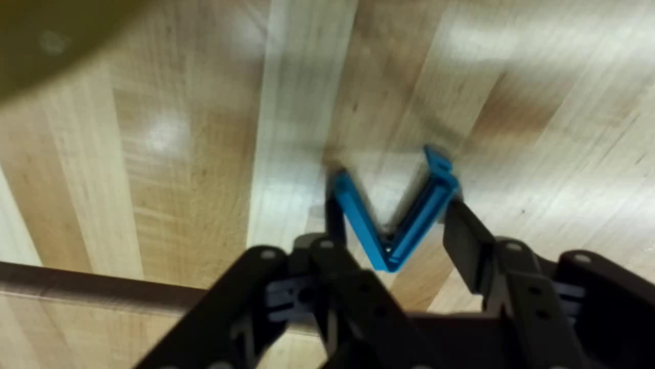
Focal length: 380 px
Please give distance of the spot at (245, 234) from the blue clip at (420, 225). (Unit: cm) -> About 8.2 cm apart.
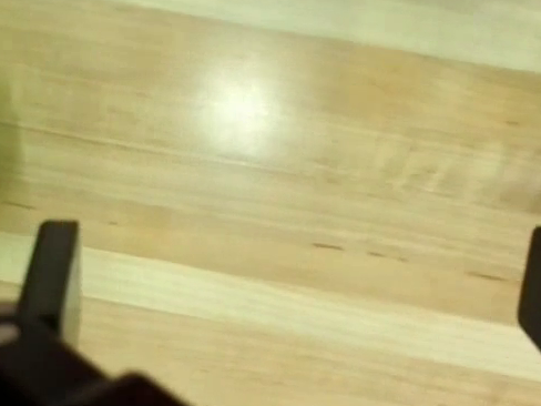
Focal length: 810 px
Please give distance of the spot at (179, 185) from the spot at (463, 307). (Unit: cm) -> About 12.3 cm apart.
